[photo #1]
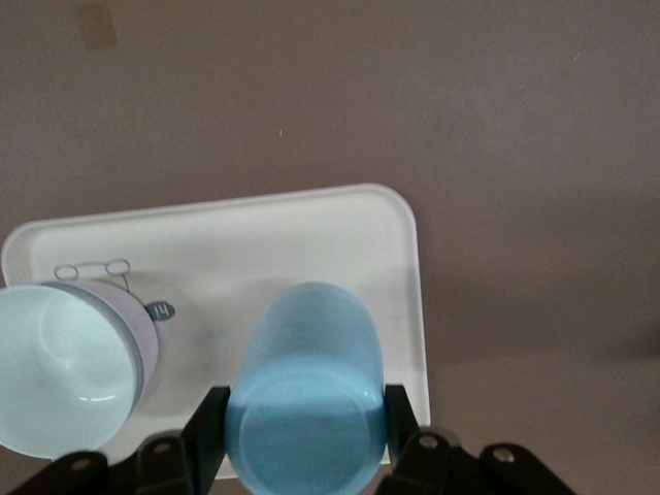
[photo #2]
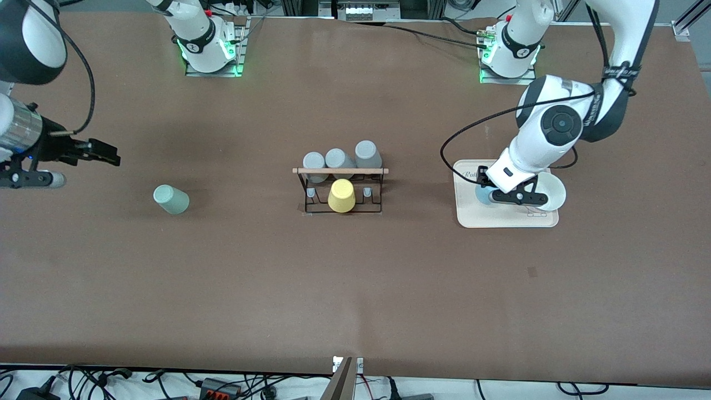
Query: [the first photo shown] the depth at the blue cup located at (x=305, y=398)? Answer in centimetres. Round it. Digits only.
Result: 13
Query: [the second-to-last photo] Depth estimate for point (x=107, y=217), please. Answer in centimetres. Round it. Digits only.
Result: 30
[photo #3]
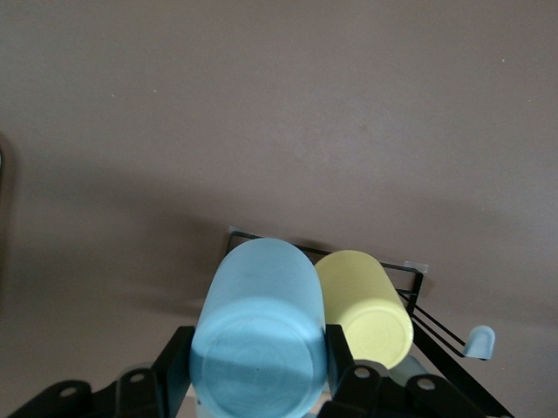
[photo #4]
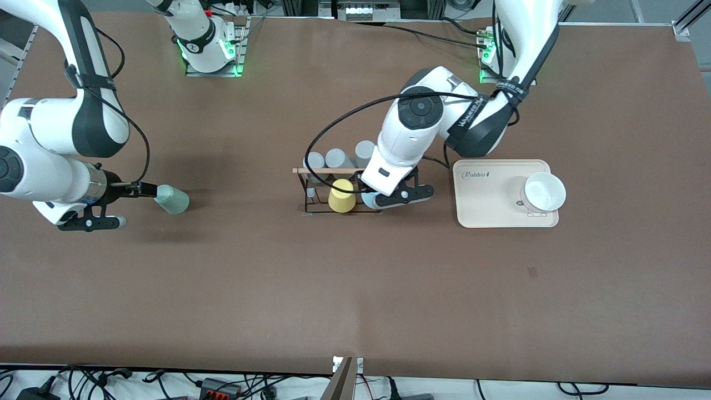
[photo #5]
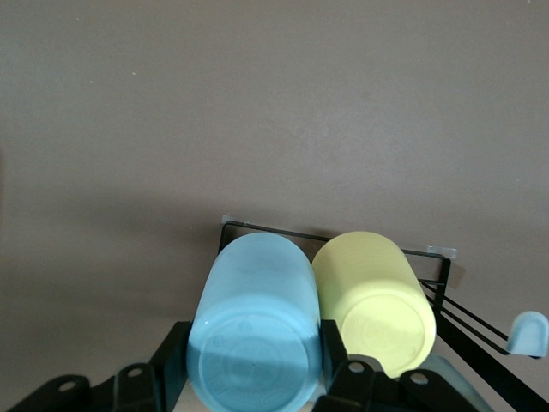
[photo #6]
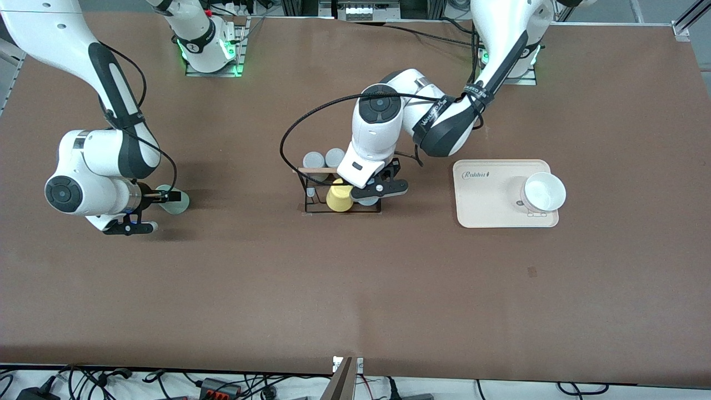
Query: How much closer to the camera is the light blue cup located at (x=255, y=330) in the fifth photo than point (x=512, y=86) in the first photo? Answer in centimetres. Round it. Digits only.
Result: 14
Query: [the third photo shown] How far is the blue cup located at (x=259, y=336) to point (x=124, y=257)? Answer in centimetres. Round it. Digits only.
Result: 28
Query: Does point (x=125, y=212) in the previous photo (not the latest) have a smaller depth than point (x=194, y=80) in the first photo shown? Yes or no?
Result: no
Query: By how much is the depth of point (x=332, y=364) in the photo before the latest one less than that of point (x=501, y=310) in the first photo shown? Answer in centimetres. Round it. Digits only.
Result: 18
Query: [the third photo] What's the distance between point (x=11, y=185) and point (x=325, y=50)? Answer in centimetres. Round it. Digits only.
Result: 35
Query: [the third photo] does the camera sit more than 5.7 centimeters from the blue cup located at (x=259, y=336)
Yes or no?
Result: yes
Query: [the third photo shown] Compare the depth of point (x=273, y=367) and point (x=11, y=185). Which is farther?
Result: point (x=11, y=185)
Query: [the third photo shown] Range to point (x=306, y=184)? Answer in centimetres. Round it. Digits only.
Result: 37
